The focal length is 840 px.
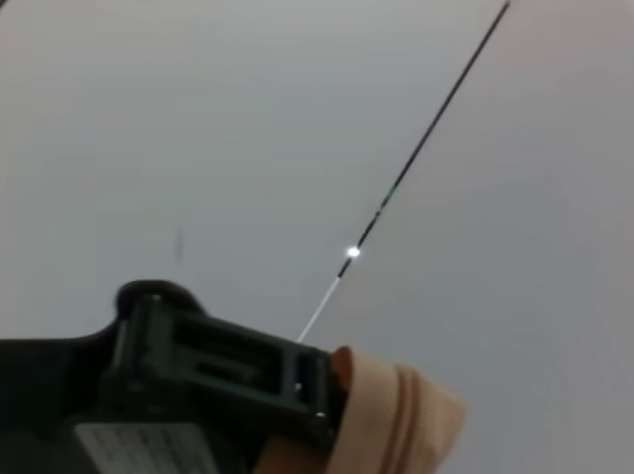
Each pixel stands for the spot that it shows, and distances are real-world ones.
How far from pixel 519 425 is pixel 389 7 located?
1.464ft

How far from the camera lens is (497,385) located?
2.215 ft

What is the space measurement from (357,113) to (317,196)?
0.095m

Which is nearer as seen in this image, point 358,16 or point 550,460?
point 550,460

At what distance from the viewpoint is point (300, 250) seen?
82.2 cm

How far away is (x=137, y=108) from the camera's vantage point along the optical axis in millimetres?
755

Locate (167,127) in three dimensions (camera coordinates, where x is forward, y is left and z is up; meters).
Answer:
(0.765, 0.135, 0.098)

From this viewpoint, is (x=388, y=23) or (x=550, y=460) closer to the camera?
(x=550, y=460)

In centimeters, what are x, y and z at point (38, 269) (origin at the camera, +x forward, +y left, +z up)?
(71.1, 23.6, -2.7)

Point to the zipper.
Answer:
(389, 427)

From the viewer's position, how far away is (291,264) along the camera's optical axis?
0.817 metres

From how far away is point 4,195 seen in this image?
701mm

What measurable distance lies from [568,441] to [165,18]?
492 mm

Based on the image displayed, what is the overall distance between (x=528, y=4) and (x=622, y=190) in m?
0.310

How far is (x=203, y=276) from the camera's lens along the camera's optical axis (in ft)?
2.545

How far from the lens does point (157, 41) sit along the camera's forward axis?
766 millimetres

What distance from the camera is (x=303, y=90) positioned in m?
0.826
